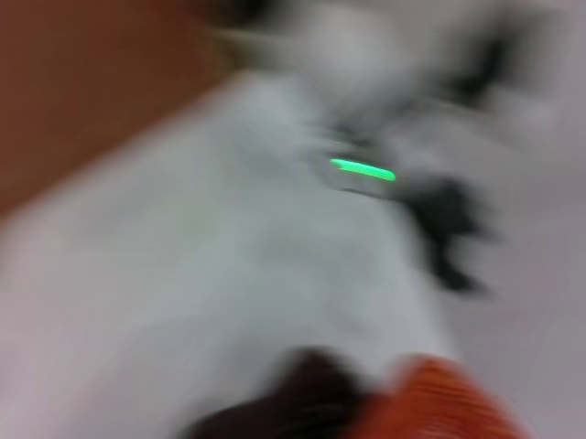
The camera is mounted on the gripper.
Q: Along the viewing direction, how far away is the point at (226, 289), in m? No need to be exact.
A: ~0.31 m
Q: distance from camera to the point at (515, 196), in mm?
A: ~421 mm
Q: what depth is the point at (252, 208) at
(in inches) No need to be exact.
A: ~14 in
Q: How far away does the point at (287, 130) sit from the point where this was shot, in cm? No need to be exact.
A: ~38 cm
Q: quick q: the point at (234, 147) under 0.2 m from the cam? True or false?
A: False
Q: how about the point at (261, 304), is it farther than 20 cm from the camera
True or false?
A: True
